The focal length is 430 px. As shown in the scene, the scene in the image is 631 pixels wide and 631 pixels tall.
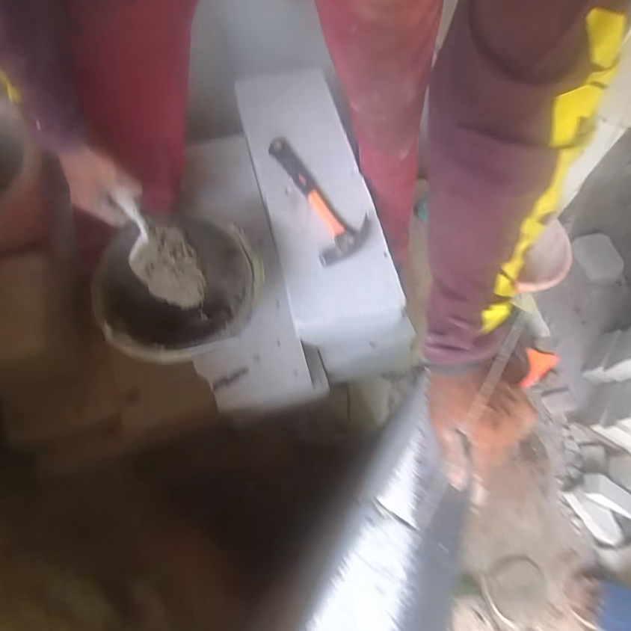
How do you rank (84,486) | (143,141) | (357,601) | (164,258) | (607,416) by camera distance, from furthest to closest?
(607,416)
(84,486)
(143,141)
(164,258)
(357,601)

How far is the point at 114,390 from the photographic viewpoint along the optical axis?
85.7 cm

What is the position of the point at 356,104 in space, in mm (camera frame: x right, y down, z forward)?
(65, -333, 674)

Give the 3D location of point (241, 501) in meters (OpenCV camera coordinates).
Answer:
(-0.160, 0.404, 0.929)

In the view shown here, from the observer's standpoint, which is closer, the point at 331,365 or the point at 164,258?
the point at 164,258

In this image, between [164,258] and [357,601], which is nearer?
[357,601]

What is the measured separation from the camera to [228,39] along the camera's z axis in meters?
1.338

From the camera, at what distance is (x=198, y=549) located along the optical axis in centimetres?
85.6

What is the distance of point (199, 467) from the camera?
35.94 inches

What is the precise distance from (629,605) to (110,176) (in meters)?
1.863

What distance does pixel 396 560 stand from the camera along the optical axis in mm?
413

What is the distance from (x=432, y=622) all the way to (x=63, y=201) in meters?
0.925

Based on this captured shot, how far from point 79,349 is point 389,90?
72.9cm

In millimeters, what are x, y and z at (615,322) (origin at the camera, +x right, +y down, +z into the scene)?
(1418, 34, 2017)

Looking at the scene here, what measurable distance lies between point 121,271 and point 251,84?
0.538 m

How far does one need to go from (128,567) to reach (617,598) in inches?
60.56

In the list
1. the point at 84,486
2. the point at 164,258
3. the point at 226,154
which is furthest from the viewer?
the point at 226,154

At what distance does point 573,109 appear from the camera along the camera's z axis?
0.274 meters

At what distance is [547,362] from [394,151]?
44.1 cm

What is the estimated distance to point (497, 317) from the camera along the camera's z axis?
15.50 inches

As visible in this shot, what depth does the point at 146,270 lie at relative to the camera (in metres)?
0.604

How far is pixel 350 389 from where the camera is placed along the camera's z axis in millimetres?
1655
